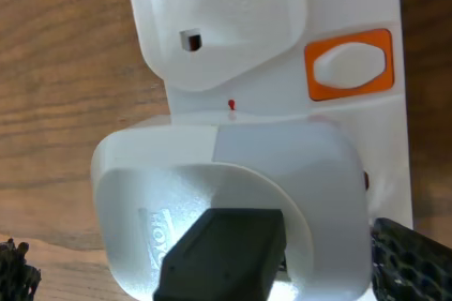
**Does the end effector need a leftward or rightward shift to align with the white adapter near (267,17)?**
right

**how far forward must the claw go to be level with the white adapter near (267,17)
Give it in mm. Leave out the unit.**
18

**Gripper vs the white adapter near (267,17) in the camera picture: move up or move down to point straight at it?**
up

